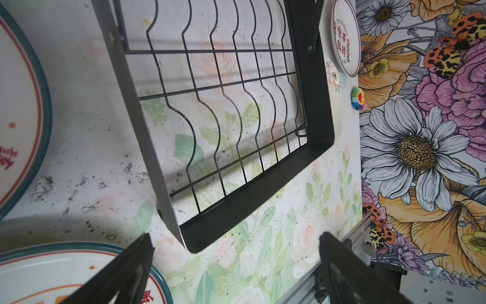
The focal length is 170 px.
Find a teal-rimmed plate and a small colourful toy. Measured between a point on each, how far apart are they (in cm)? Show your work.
Teal-rimmed plate: at (43, 272), depth ≈ 13.2 cm
Small colourful toy: at (358, 101), depth ≈ 53.5 cm
Offset in the image plane ≈ 57.7 cm
Depth offset = 53.5 - 13.2 = 40.3 cm
Total distance = √(offset in the image plane² + depth offset²) = √(57.7² + 40.3²) = 70.4 cm
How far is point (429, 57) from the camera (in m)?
0.508
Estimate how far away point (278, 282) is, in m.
0.307
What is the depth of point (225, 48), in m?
0.229
